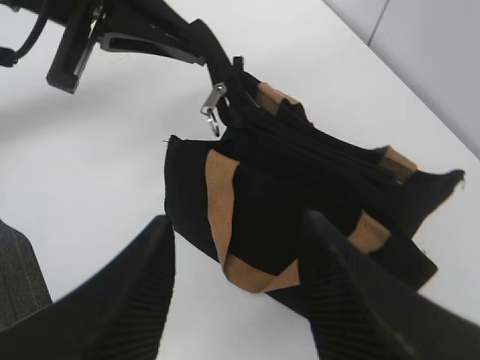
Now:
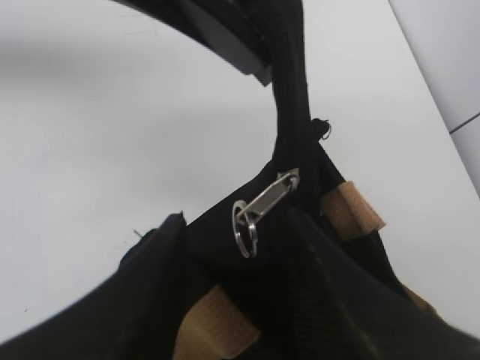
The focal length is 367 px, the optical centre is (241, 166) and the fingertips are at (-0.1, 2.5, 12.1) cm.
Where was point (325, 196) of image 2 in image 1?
[256, 96]
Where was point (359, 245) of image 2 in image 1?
[280, 114]
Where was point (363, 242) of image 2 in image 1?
[281, 110]
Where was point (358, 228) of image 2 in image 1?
[275, 104]
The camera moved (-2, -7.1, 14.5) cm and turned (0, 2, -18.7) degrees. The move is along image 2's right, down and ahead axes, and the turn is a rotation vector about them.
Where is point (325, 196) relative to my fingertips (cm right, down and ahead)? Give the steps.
In image 1: (256, 96)
Lens distortion: small
Corrected for the turn = (256, 96) rotated by (0, -2, 18.7) degrees = (265, 103)
Parallax in y = 103 − 196 = -93 px
Pixels from centre = 103 − 166 = -63 px
Depth = (focal length × move down − pixels from centre × move ahead) ÷ parallax = (367 × (-7.1) − (-63) × 14.5) ÷ (-93) = (-2605.7 − (-913.5)) ÷ (-93) = -1692.2 ÷ (-93) = 18.2 cm
Right of the camera = (x − centre x) × depth ÷ focal length = (325 − 241) × 18.2 ÷ 367 = 4.2 cm
Down from the camera = (y − centre y) × depth ÷ focal length = (196 − 166) × 18.2 ÷ 367 = 1.5 cm
Offset = (right, down, depth) − fingertips = (4.2, 1.5, 18.2) − (-0.1, 2.5, 12.1) = (4.3, -1.0, 6.1) cm
Would the fingertips close on that exact spot? no
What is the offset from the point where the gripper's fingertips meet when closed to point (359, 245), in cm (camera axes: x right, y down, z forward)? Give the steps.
In image 1: (280, 114)
Lens distortion: small
Corrected for the turn = (280, 114) rotated by (0, -2, 18.7) degrees = (282, 127)
Parallax in y = 127 − 245 = -118 px
Pixels from centre = 127 − 166 = -39 px
Depth = (focal length × move down − pixels from centre × move ahead) ÷ parallax = (367 × (-7.1) − (-39) × 14.5) ÷ (-118) = (-2605.7 − (-565.5)) ÷ (-118) = -2040.2 ÷ (-118) = 17.3 cm
Right of the camera = (x − centre x) × depth ÷ focal length = (359 − 241) × 17.3 ÷ 367 = 5.6 cm
Down from the camera = (y − centre y) × depth ÷ focal length = (245 − 166) × 17.3 ÷ 367 = 3.7 cm
Offset = (right, down, depth) − fingertips = (5.6, 3.7, 17.3) − (-0.1, 2.5, 12.1) = (5.7, 1.2, 5.2) cm
Would the fingertips close on that exact spot? no
